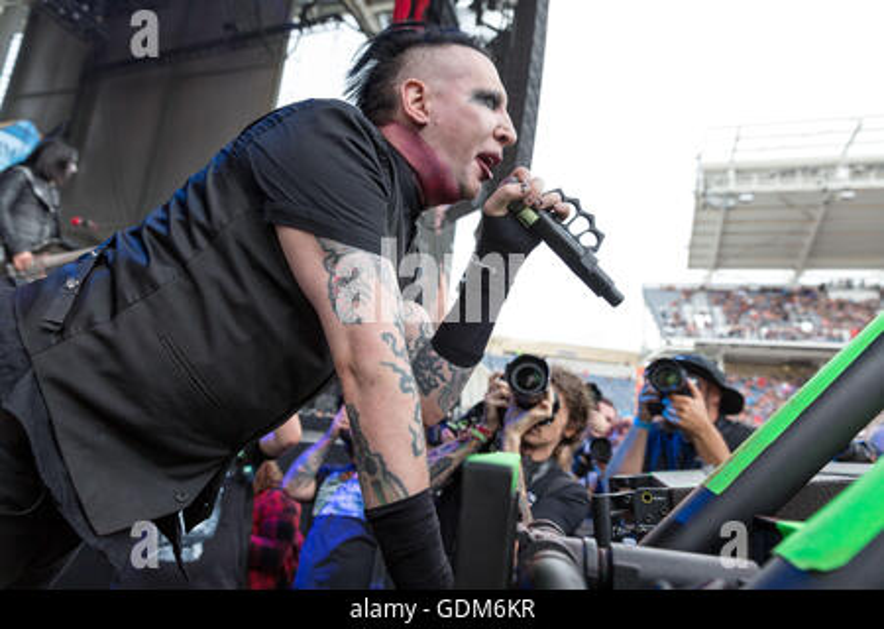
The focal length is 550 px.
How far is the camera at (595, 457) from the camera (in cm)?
311.1
